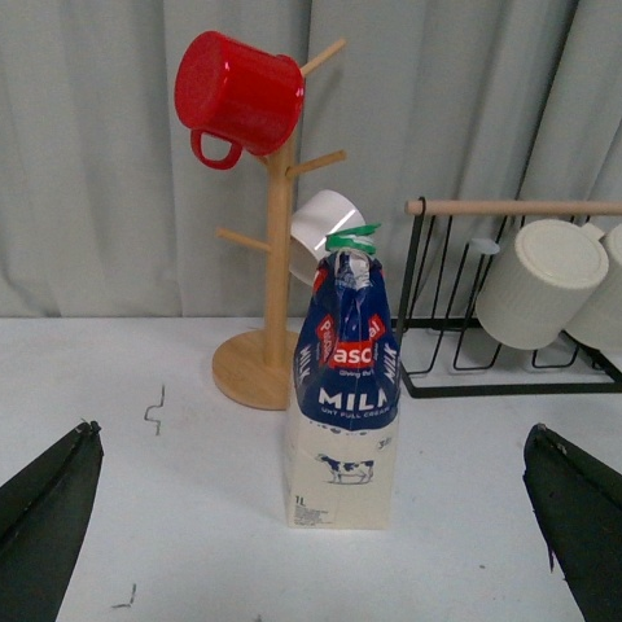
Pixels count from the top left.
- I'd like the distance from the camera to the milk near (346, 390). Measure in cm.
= 30.1
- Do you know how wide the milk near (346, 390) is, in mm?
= 72
